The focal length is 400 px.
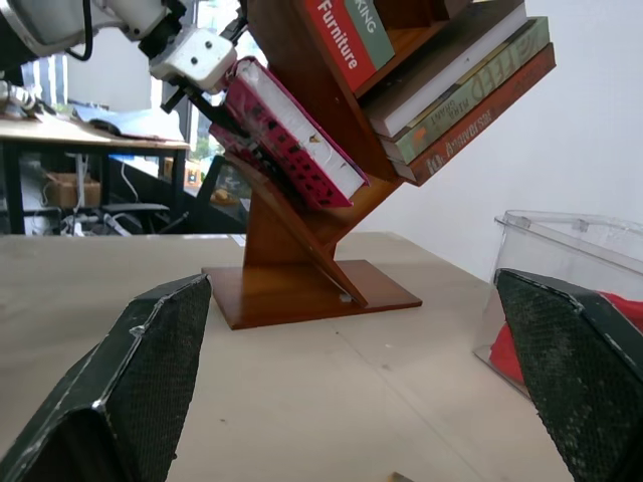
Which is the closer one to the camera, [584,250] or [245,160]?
[584,250]

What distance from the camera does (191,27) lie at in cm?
38.2

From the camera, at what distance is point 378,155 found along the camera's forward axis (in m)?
0.492

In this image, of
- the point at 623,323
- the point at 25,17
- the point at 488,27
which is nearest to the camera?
the point at 623,323

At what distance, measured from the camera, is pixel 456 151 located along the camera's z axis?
0.482 m

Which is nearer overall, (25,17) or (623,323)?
(623,323)

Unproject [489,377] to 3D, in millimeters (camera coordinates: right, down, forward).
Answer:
(197, 155, 446)

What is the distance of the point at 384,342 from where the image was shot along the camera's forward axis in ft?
1.587

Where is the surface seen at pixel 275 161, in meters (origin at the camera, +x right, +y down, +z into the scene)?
(-0.049, -0.095, 0.467)

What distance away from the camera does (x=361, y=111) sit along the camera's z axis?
0.460 metres

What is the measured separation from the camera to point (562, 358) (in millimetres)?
74

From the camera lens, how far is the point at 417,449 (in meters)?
0.333

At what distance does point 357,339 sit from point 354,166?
21.2 centimetres

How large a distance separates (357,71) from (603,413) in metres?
0.432

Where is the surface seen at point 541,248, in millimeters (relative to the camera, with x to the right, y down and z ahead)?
(233, 8, 407)

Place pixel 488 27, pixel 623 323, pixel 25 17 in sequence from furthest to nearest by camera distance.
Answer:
pixel 488 27 > pixel 25 17 > pixel 623 323

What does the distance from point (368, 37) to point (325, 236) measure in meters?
0.234

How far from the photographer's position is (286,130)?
0.394 m

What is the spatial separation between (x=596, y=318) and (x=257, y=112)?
37.9 cm

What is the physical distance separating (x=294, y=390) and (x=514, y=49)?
45.6 cm

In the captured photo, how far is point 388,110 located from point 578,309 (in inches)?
16.28

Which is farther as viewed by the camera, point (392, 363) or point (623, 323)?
point (392, 363)

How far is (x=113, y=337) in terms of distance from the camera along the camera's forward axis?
68mm
